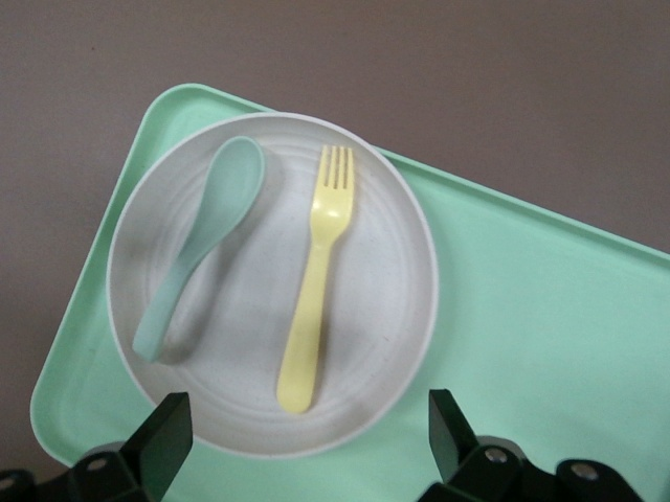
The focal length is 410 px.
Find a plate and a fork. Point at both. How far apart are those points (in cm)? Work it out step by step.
Plate: pixel (226, 337), depth: about 25.2 cm
Fork: pixel (333, 192), depth: about 23.7 cm
Difference across the image: about 11.0 cm
Depth difference = 25.2 - 23.7 = 1.5 cm
Straight-line distance = sqrt(difference across the image^2 + depth difference^2) = sqrt(11.0^2 + 1.5^2) = 11.1 cm
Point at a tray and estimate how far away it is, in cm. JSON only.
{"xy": [550, 349], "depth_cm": 22.6}
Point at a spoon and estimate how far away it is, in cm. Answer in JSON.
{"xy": [236, 175], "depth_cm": 24.3}
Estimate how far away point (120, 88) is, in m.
0.285
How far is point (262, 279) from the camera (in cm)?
25.0
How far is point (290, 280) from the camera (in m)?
0.247
